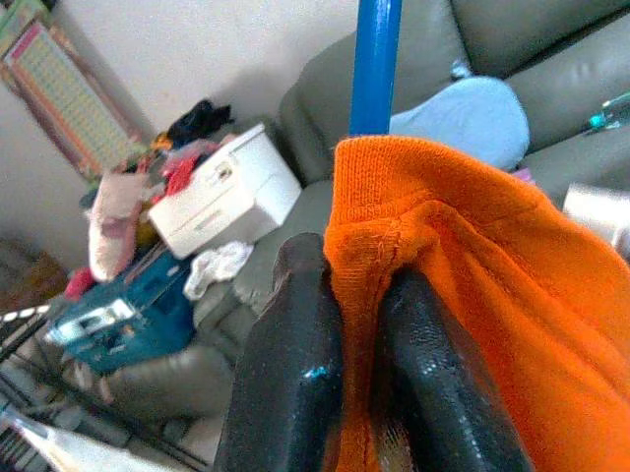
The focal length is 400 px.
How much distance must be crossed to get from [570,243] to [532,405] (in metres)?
0.038

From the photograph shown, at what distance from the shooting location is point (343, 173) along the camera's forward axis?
0.232 feet

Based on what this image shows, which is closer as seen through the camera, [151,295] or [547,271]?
[547,271]

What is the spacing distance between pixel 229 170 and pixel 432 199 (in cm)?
109.9

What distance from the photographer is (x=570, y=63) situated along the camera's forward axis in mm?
1023

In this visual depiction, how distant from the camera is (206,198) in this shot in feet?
3.849

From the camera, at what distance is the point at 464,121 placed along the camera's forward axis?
3.514 ft

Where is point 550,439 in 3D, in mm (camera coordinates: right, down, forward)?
(53, 46, 88)

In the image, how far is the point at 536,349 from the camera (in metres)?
0.090

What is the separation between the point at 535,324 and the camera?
0.091m

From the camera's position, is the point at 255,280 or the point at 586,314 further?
the point at 255,280

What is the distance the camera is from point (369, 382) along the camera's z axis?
7.4 centimetres

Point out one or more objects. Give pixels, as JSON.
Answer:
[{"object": "blue hanger bar", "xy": [375, 59]}]

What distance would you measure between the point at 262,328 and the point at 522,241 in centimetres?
6.3

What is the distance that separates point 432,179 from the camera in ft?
0.261

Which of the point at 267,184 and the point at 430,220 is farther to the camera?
the point at 267,184

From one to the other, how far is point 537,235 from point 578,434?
44mm

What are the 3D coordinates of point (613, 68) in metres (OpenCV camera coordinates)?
(0.746, -0.416, 0.979)
